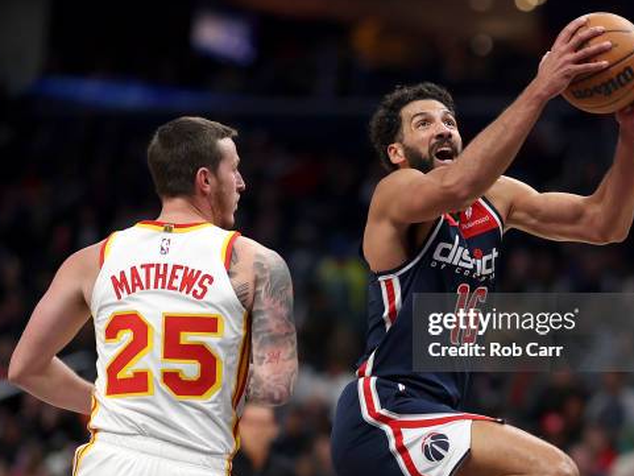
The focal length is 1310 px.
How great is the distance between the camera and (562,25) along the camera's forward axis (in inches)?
795

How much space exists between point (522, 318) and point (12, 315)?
968 centimetres

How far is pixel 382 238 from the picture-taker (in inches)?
199

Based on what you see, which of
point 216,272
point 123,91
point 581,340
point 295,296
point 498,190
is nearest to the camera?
point 216,272

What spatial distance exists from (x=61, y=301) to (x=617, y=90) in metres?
2.17

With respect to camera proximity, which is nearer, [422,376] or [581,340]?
[422,376]

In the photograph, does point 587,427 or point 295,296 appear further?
point 295,296

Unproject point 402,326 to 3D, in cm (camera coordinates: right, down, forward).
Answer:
(33, 34, 498)

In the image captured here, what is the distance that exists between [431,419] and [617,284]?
913cm

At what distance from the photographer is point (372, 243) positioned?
16.7 ft

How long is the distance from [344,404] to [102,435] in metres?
1.07

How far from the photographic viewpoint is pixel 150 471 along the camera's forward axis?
13.8 ft

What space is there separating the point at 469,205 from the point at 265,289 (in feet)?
3.02

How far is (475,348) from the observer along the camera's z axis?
215 inches

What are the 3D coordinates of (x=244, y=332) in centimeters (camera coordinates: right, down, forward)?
(-24, 32, 439)

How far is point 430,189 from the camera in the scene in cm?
477

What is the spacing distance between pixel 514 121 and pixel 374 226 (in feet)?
2.41

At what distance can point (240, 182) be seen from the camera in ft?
15.3

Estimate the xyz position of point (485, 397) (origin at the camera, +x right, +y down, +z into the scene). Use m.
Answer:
(1.59, 1.50, 12.31)

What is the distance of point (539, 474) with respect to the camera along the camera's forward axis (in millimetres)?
4632

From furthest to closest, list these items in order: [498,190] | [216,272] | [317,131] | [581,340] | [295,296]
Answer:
[317,131], [295,296], [581,340], [498,190], [216,272]

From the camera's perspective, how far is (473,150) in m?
4.69

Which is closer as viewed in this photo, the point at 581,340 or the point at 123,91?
the point at 581,340
